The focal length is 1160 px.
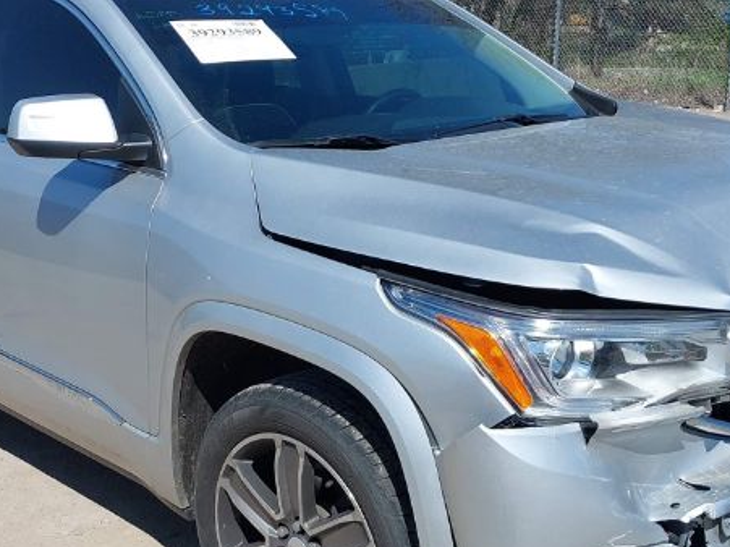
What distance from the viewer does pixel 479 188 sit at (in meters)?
2.71

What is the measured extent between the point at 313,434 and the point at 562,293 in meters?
0.69

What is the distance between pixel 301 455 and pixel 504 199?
2.59ft

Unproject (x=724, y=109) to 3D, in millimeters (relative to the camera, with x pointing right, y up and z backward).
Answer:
(4592, 2086, -15258)

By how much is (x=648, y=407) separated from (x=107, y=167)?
176cm

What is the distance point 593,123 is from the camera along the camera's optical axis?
12.2ft

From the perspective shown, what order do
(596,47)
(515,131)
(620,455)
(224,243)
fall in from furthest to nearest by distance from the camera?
1. (596,47)
2. (515,131)
3. (224,243)
4. (620,455)

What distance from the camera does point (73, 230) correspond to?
3.40 m

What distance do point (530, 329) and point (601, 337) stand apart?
5.6 inches

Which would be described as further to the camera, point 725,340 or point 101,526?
point 101,526

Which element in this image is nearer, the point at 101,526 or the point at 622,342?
the point at 622,342

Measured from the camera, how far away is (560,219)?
8.23 ft

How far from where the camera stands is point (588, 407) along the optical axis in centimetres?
234

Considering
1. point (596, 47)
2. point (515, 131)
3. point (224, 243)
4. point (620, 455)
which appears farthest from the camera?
point (596, 47)

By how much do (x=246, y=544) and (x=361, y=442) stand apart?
0.66m

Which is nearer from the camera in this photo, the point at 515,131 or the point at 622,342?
the point at 622,342

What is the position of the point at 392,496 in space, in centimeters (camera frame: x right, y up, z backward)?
(6, -50, -256)

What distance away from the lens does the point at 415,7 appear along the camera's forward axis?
4.37m

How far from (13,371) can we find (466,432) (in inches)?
79.8

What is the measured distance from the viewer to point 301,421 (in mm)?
2720

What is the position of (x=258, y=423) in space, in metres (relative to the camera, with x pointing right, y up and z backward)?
(-0.27, -0.37, -2.86)

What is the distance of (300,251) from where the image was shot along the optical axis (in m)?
2.75

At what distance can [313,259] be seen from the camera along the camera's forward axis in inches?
107
